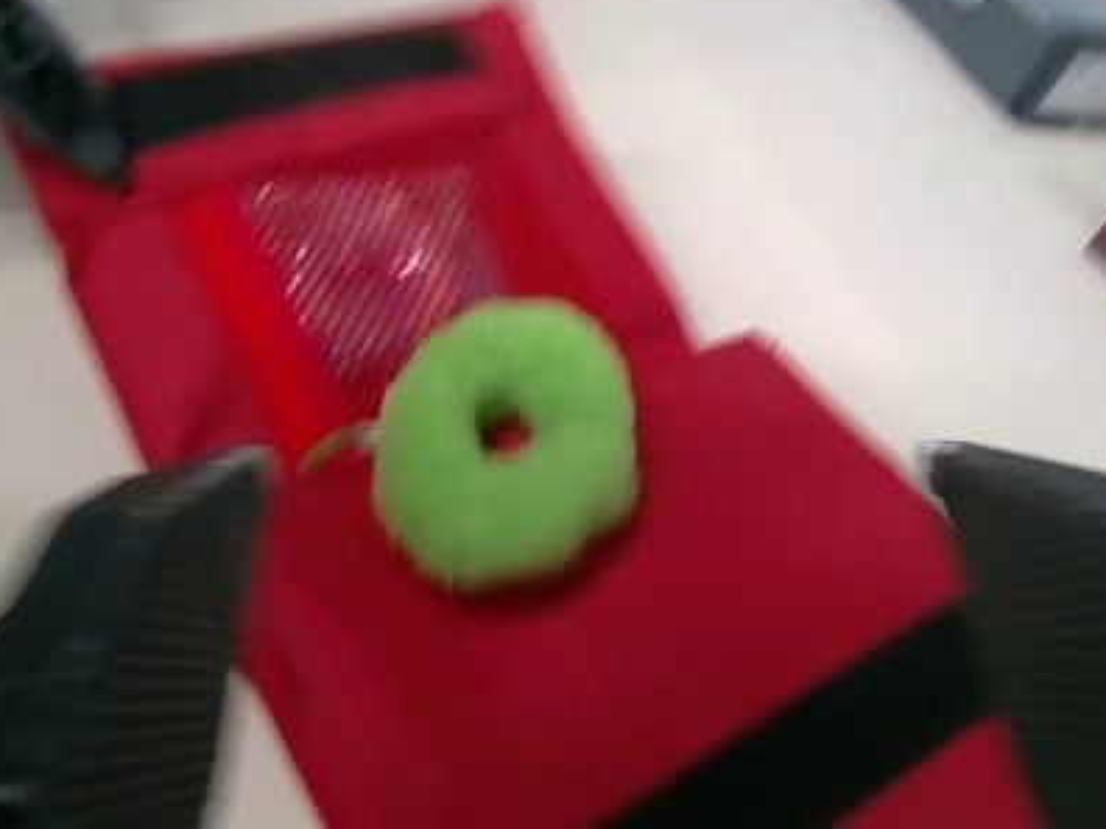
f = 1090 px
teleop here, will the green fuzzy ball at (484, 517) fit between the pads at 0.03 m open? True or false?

false

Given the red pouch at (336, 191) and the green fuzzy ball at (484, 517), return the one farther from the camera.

the red pouch

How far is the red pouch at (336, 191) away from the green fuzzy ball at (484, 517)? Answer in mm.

144 mm

